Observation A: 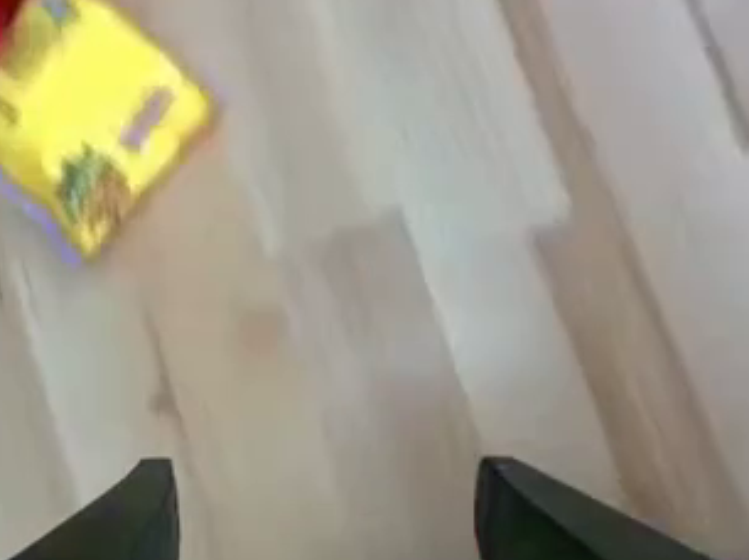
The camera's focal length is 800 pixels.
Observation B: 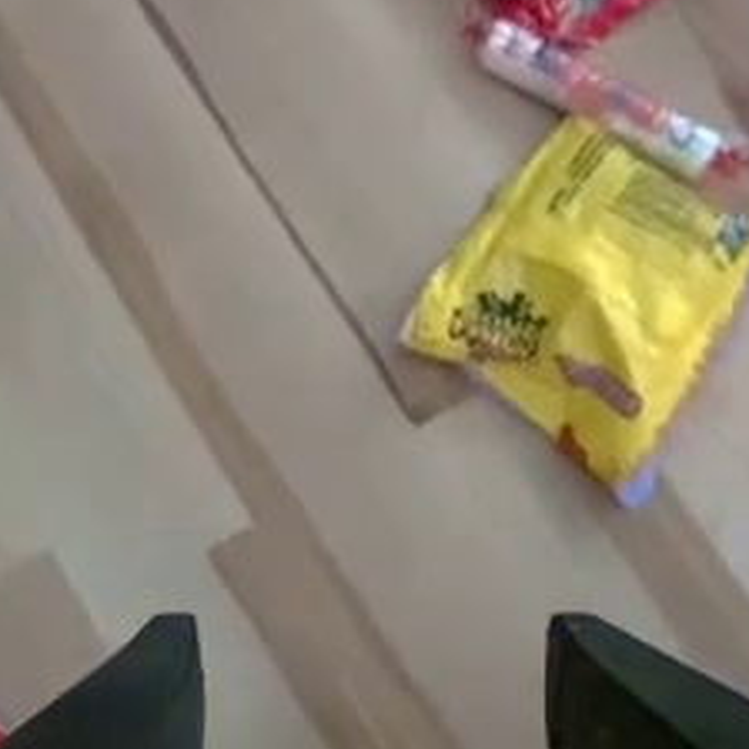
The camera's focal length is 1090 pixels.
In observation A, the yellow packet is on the left.
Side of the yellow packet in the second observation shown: right.
